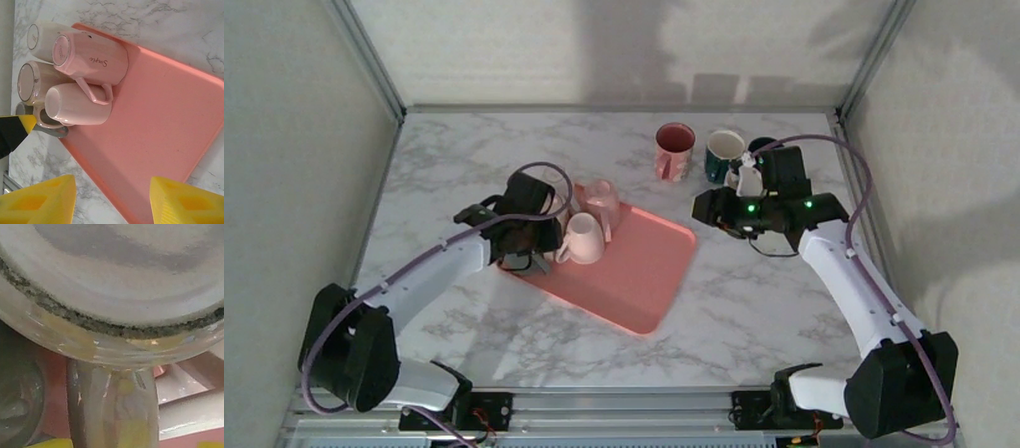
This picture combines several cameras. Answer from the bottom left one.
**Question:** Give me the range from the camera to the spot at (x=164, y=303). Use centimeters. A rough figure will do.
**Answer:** Approximately 8 cm.

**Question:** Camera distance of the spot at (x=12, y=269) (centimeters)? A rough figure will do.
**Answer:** Approximately 7 cm.

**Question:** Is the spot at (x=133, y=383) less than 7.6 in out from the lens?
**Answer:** Yep.

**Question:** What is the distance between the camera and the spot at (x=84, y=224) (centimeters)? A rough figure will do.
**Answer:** Approximately 7 cm.

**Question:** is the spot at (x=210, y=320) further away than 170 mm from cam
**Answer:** Nope.

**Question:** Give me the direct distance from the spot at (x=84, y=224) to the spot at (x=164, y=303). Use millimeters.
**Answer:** Approximately 22 mm.

